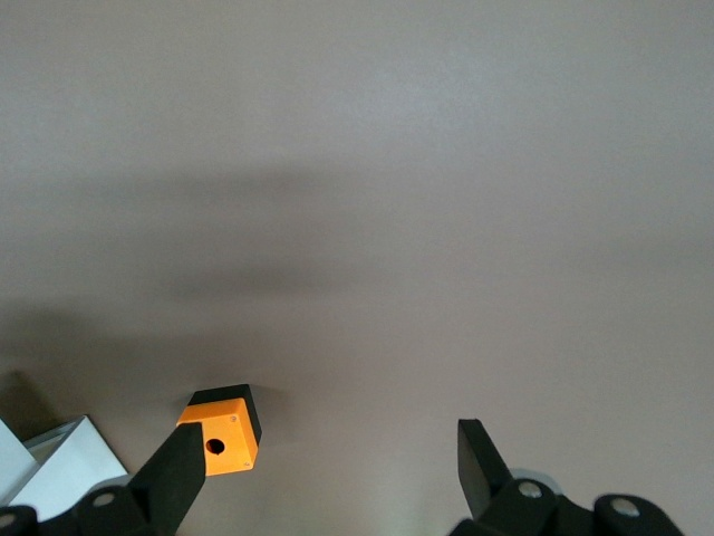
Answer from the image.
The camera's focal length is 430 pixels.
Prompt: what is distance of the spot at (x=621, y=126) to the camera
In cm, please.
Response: 46.4

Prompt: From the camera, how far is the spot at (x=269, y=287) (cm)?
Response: 50.8

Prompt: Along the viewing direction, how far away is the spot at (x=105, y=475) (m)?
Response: 0.530

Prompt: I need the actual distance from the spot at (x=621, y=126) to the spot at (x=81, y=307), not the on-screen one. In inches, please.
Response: 25.5

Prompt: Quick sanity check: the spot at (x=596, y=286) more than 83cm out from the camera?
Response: no

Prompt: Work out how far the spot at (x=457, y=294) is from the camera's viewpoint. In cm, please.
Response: 51.7

